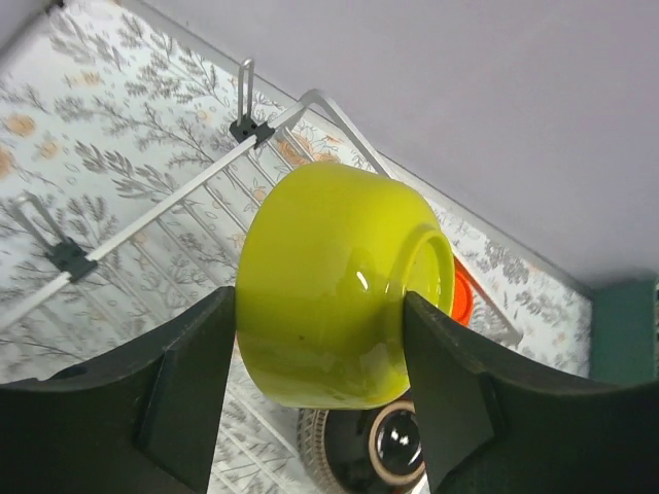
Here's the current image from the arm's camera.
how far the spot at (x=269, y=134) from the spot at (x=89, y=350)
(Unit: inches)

9

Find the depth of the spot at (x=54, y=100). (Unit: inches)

13

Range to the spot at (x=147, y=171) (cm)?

35

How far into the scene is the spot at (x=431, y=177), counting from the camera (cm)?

50

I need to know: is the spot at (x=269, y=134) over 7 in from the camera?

yes

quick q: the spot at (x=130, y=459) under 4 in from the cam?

yes

